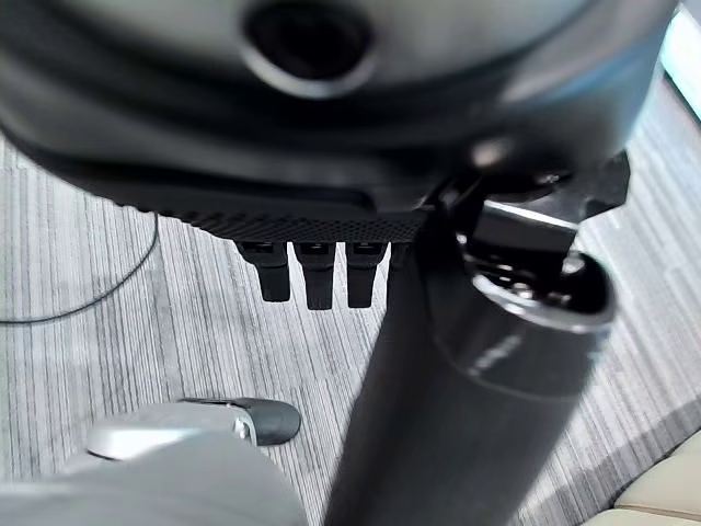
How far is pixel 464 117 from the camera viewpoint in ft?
0.165

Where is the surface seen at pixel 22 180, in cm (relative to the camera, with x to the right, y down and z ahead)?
(-60.8, -16.9, 57.9)

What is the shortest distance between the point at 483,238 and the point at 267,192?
0.041m

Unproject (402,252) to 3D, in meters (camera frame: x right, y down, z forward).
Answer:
(0.011, -0.007, 0.097)

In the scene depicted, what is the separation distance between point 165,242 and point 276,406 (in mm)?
350

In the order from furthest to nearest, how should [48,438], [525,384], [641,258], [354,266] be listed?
[641,258] > [48,438] > [354,266] > [525,384]

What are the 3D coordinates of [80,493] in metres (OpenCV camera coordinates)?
(-0.132, 0.101, 0.152)

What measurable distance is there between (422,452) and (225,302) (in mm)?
572

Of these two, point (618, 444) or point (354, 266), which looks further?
point (618, 444)

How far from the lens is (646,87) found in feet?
0.169

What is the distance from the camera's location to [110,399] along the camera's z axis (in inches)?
20.11

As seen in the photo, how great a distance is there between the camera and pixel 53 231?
1.851 ft

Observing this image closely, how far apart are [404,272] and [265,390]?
1.758 feet

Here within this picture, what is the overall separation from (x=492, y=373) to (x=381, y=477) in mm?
42

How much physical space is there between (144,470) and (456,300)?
0.708 ft

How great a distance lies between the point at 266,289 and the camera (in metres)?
0.164

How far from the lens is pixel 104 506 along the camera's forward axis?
0.495 ft

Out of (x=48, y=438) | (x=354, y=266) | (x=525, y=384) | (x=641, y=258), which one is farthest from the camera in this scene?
(x=641, y=258)

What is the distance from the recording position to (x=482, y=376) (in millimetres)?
61

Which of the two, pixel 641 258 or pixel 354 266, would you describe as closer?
pixel 354 266

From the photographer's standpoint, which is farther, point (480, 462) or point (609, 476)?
point (609, 476)

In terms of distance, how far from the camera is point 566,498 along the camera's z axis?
22.73 inches

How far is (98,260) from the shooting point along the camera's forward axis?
566 mm
